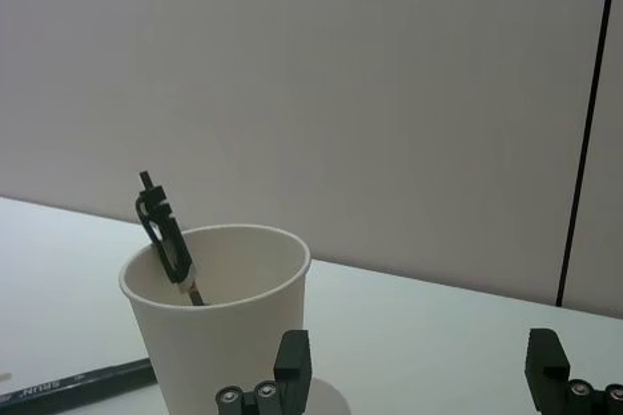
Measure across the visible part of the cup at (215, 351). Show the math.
Physical size ≈ 7.2 cm
Endpoints: (156, 374), (303, 318)
Apparent size = sqrt((303 - 156)^2 + (374 - 318)^2) = 157 px
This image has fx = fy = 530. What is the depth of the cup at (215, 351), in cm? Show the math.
Depth = focal length * physical size / apparent size = 530 * 7.2 / 157 = 24.3 cm
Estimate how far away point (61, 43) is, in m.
0.530
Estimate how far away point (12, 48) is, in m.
0.558
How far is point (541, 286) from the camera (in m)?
0.448
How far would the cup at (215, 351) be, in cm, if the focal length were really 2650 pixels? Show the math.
Depth = focal length * physical size / apparent size = 2650 * 7.2 / 157 = 121.5 cm
